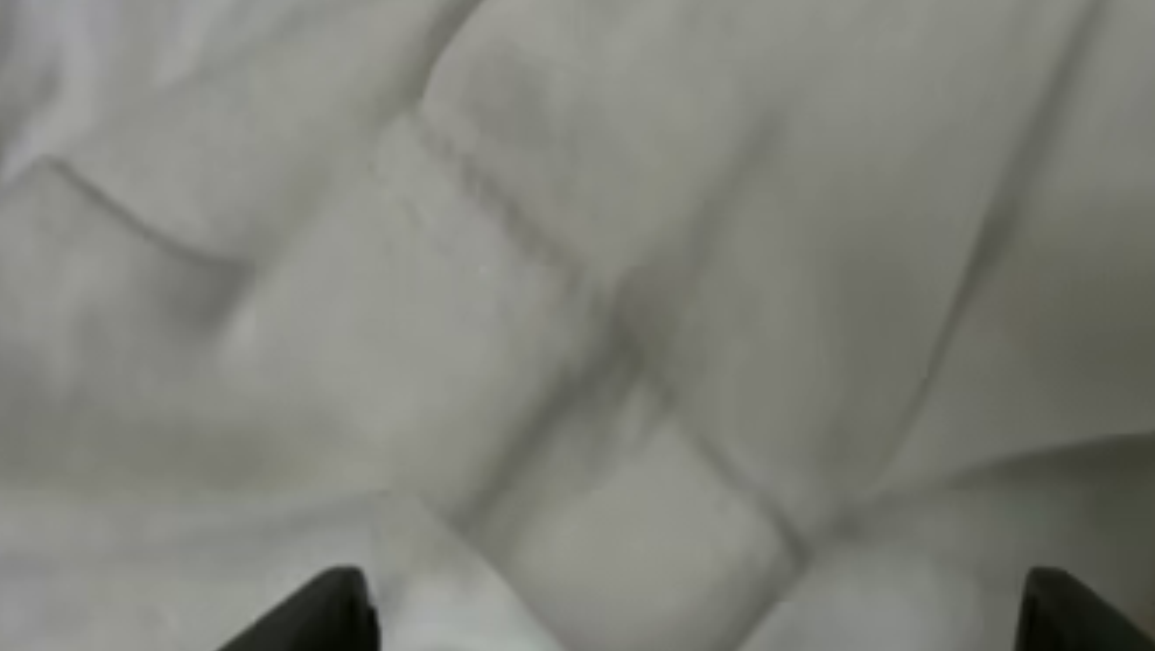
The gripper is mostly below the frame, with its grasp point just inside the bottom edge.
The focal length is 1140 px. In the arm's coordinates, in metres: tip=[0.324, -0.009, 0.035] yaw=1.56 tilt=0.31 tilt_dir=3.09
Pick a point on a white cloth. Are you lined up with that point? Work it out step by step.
White cloth: pixel (698, 120)
Spot straight below the gripper: (692, 440)
Gap right in the image ≈ 0.000 m
Gap up in the image ≈ 0.040 m
Image right, in the arm's axes = (cos(yaw), sin(yaw)) = (cos(1.56), sin(1.56)) = (0.011, 1.000)
Image up, in the arm's axes = (-sin(yaw), cos(yaw)) = (-1.000, 0.011)
Move = gap right × image right + gap up × image up = 0.000 × (0.011, 1.000) + 0.040 × (-1.000, 0.011) = (-0.040, 0.000) m
Target = tip + move = (0.324, -0.009) + (-0.040, 0.000) = (0.284, -0.009) m
Distance to move = √((-0.040)² + 0.000²) = 0.040 m
Lined up (within 0.02 m)? 0.040 ≥ 0.02, so no
